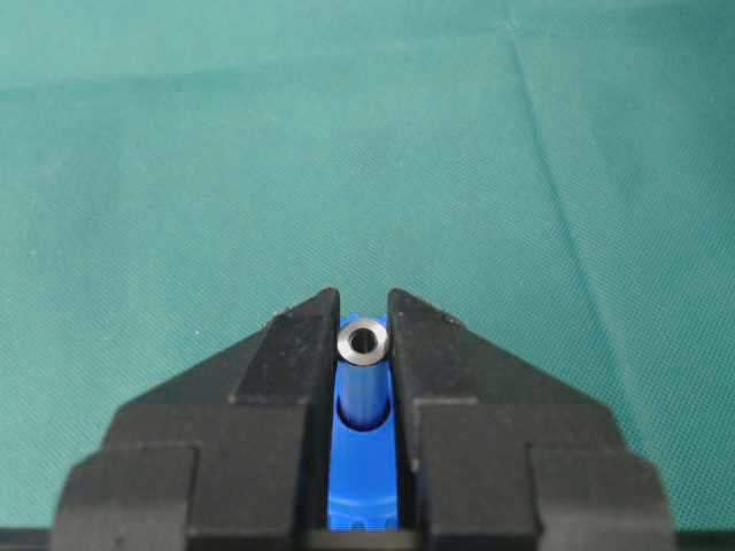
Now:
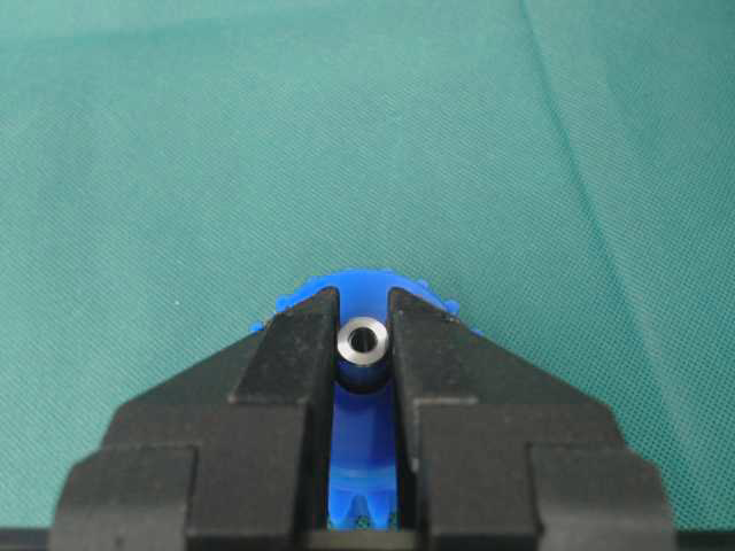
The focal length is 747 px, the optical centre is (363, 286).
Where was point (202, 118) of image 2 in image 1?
[221, 161]
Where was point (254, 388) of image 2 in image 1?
on the gripper
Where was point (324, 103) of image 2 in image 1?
[333, 149]
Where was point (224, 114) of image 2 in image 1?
[241, 157]
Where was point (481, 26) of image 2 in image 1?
[478, 79]
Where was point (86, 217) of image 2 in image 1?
[114, 251]
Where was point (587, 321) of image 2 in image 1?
[569, 355]
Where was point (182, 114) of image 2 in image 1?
[202, 156]
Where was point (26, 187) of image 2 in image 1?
[60, 222]
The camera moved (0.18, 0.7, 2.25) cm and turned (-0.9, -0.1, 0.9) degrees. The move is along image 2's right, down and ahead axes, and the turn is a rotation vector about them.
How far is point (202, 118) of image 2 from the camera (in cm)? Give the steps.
Same point in image 1: (221, 161)
Lens distortion: small
Corrected for the turn = (221, 161) rotated by (0.9, 0.1, -0.9) degrees = (220, 151)
Shift in y = 151 - 118 = 33 px
Pixels from centre = 151 - 286 = -135 px
Depth = (focal length * move down - pixels from centre * move ahead) / shift = (747 * 0.7 - (-135) * 2.25) / 33 = (522.9 - (-303.75)) / 33 = 826.65 / 33 = 25.1 cm
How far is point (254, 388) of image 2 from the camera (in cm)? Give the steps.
Same point in image 1: it moves with the camera, so can't triangulate
Depth ~ 10.0 cm
